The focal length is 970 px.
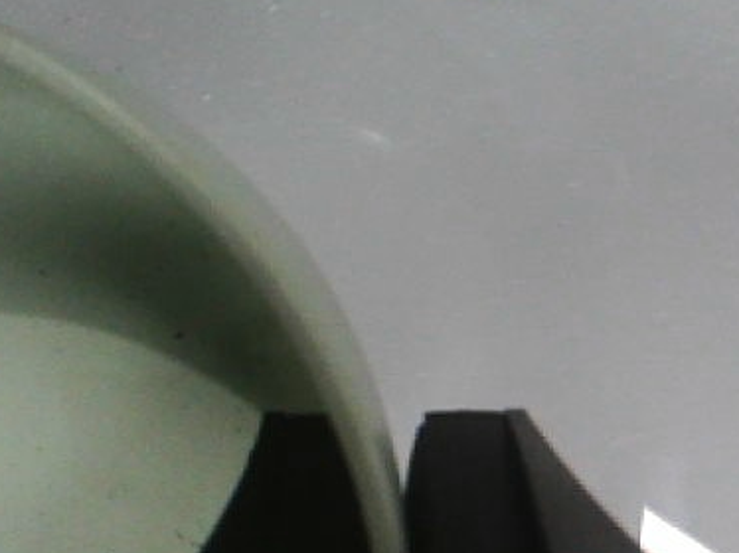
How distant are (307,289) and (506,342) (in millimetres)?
50

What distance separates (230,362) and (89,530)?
0.034 meters

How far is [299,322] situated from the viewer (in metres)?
0.153

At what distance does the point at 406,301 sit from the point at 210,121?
0.056 metres

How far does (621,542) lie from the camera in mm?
87

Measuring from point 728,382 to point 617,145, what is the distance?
5.1 centimetres

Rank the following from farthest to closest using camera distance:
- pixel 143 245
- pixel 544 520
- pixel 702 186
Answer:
pixel 702 186, pixel 143 245, pixel 544 520

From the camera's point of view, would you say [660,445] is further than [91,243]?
Yes

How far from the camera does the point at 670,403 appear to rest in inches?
7.61

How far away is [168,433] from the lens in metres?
0.152

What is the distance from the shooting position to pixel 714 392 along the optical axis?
0.192m

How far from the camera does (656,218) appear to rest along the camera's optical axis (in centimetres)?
19.2

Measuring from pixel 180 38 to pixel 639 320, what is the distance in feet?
0.365

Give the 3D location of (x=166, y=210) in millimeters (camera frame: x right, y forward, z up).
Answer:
(-30, 143, 10)

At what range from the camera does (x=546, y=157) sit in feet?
0.637

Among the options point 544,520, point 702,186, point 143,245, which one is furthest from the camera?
point 702,186

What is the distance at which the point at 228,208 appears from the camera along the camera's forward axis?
0.549 feet

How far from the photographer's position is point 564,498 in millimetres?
94

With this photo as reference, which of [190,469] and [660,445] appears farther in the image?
[660,445]

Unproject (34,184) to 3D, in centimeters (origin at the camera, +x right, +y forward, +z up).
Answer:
(-4.9, 14.4, 1.4)

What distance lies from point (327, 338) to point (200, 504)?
1.30 inches

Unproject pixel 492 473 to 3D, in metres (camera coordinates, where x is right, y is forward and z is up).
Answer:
(0.013, 0.102, -0.020)

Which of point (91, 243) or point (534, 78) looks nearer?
point (91, 243)
